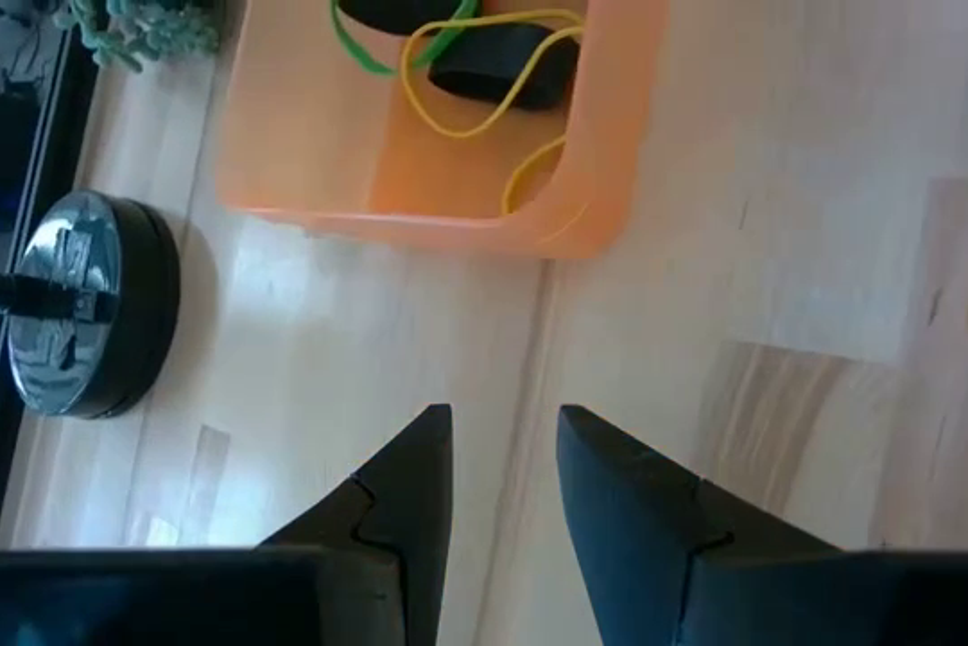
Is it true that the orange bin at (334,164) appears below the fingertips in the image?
No.
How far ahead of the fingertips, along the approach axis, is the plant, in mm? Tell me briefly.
About 232 millimeters, forward only.
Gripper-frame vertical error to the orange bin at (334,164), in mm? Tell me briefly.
It's 37 millimeters up in the gripper's frame.
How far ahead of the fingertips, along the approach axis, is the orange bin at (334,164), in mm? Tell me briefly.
About 151 millimeters, forward only.
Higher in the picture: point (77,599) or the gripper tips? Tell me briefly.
The gripper tips are higher in the picture.
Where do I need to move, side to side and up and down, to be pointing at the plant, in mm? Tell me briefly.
Just 164 millimeters to the left and 98 millimeters up.
